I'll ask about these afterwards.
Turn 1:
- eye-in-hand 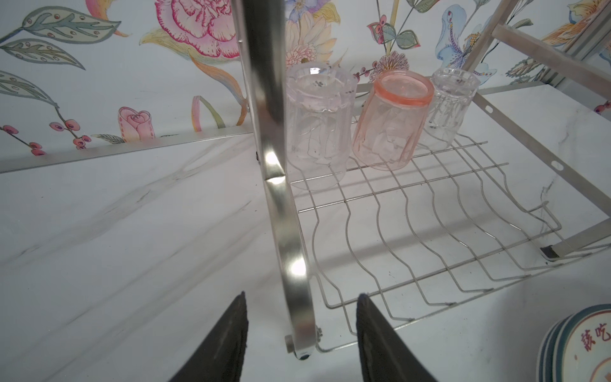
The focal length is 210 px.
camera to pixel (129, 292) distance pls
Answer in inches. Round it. 8
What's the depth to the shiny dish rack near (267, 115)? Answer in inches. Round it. 3
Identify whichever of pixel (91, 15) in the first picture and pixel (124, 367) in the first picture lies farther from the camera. pixel (91, 15) in the first picture
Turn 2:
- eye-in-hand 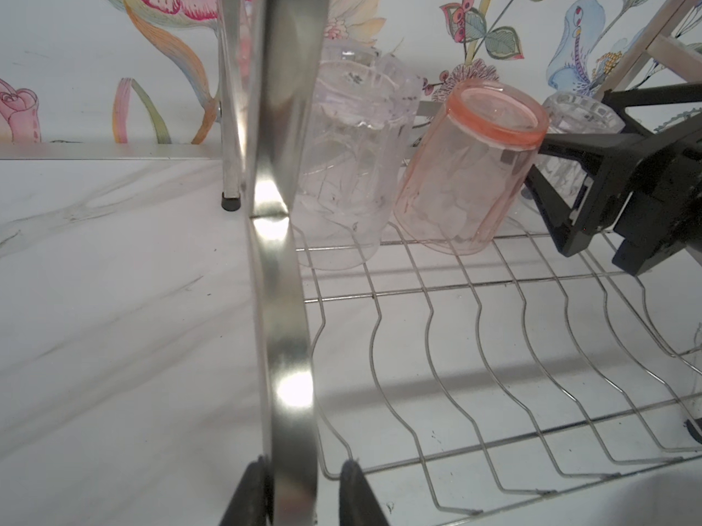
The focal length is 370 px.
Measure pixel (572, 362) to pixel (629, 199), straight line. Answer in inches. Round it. 5
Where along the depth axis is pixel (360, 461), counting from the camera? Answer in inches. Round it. 8
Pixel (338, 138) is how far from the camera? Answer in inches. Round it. 7
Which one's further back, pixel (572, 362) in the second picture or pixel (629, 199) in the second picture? pixel (572, 362) in the second picture
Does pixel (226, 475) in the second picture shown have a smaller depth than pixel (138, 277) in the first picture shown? Yes.
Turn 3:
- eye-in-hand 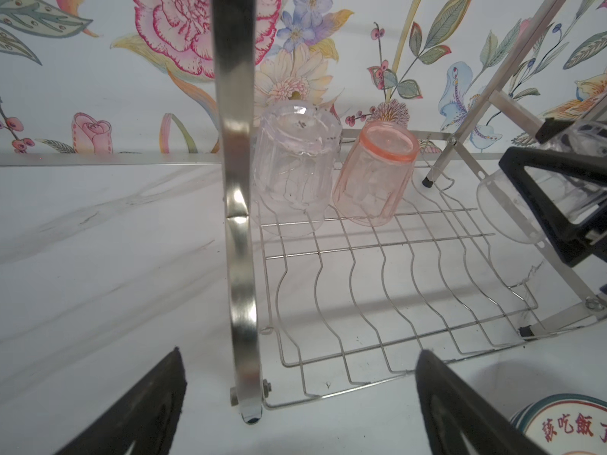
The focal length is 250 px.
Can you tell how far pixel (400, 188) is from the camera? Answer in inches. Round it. 10
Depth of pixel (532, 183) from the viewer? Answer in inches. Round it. 7
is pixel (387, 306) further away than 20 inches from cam No.
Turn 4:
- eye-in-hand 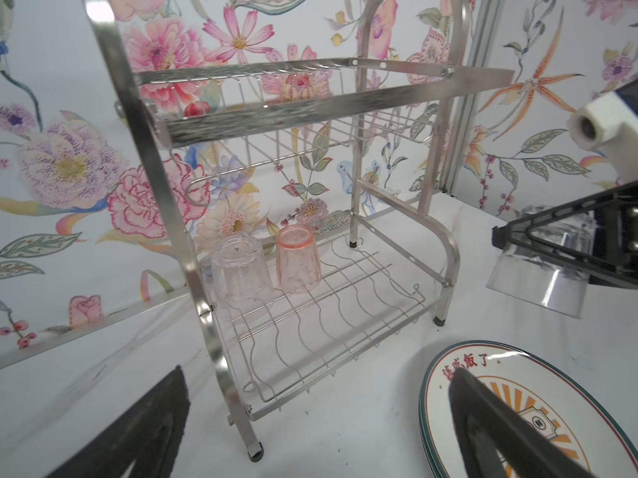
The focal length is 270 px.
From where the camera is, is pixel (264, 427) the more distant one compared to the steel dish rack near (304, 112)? Yes.
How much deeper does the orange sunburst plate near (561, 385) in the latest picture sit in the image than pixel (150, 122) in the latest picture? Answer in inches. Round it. 6
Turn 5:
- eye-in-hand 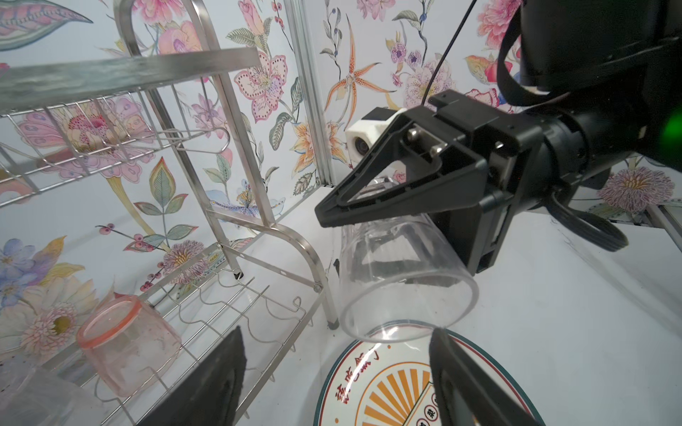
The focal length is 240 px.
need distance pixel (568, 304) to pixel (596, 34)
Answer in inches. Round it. 13
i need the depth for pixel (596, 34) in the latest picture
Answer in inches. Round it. 5
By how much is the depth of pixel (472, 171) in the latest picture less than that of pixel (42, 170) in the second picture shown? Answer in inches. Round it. 7
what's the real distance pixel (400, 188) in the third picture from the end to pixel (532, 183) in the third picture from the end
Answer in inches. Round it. 4
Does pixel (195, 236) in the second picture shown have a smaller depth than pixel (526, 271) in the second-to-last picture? No.
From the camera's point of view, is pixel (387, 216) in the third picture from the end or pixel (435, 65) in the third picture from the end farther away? pixel (435, 65) in the third picture from the end
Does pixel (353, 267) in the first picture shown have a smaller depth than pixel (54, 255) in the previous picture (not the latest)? Yes.
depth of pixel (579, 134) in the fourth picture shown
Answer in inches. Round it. 9
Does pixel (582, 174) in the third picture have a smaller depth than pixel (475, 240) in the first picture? Yes.
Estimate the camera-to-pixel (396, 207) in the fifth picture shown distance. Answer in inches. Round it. 4
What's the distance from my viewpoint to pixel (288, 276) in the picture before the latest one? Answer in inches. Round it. 16
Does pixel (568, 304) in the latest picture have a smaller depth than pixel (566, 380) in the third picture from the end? No.
